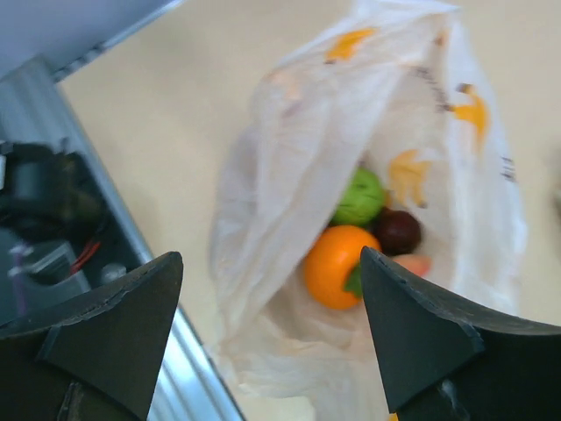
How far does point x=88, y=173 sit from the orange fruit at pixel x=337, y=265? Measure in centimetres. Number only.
35.5
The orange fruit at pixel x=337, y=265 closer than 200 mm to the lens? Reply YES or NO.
NO
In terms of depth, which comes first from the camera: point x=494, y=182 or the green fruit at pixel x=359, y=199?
point x=494, y=182
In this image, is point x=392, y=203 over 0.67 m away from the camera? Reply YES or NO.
NO
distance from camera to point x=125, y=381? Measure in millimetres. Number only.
96
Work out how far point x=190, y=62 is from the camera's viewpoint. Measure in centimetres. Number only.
49.1
